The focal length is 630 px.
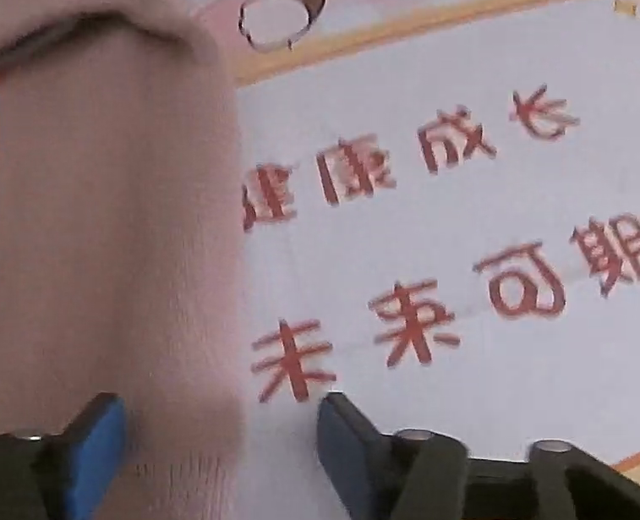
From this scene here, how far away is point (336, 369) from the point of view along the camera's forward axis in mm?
178

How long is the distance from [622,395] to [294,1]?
221mm

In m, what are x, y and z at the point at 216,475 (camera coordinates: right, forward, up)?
(-0.026, 0.155, -0.056)

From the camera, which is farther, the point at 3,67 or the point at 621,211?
the point at 3,67

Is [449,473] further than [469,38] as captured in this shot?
No

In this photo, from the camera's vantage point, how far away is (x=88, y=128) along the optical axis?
0.789 ft

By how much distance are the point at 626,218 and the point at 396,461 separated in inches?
5.40

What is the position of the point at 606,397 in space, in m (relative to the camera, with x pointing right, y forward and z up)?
(0.081, 0.161, -0.038)

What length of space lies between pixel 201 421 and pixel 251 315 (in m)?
0.040

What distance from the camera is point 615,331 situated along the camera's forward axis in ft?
0.559

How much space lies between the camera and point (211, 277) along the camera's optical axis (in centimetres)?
19.0

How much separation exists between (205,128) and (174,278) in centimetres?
6.5

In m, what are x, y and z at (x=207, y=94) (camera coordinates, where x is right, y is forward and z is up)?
(-0.043, 0.237, 0.065)

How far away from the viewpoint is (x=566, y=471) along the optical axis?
0.085 metres

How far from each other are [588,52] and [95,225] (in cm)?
20.7

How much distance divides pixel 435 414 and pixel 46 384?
115 mm

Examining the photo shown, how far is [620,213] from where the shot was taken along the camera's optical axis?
0.192 meters

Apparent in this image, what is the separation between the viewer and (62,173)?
0.748 ft

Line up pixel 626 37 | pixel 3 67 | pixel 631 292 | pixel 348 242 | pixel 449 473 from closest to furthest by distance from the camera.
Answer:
pixel 449 473
pixel 631 292
pixel 348 242
pixel 626 37
pixel 3 67

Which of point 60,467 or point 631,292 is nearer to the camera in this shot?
point 60,467

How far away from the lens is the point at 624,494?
77mm

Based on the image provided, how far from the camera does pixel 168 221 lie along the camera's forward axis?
20.5cm

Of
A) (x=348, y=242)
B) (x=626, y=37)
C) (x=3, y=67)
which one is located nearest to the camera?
(x=348, y=242)
